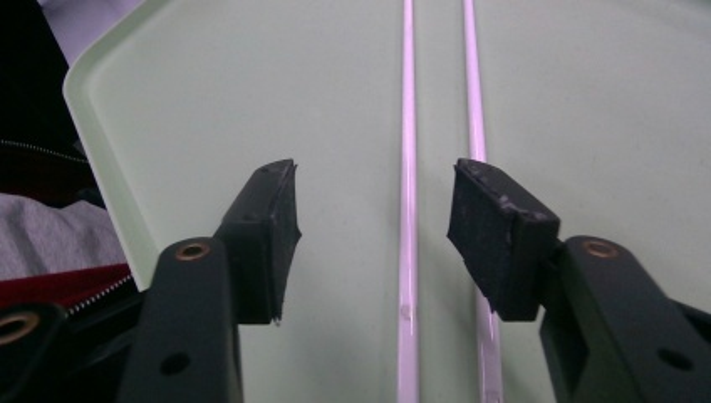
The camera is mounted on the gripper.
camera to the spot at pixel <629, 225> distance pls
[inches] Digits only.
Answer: 4.8
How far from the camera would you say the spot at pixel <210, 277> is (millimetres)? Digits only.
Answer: 66
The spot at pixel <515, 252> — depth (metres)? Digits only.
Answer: 0.075
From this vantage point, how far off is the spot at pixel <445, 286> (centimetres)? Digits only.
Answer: 13.5
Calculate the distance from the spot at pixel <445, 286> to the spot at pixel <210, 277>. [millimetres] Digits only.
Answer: 93
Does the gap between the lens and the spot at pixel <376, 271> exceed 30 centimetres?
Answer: No
